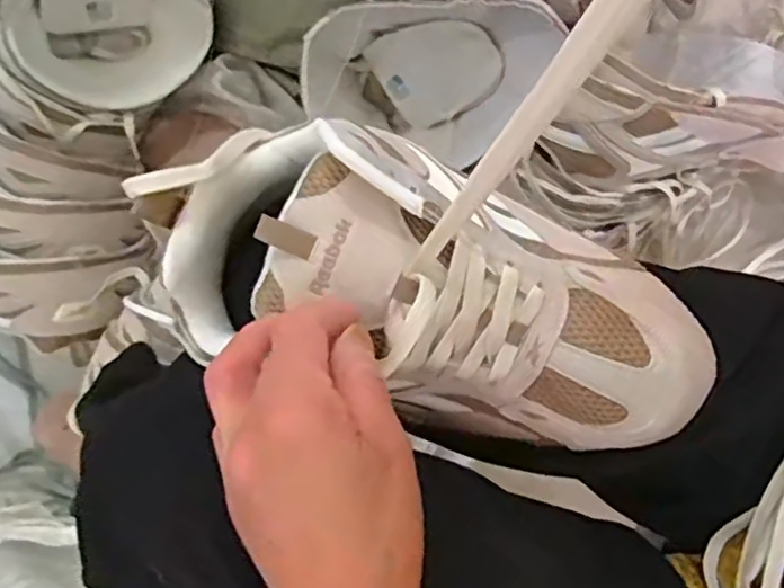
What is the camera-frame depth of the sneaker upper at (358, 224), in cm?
32.3
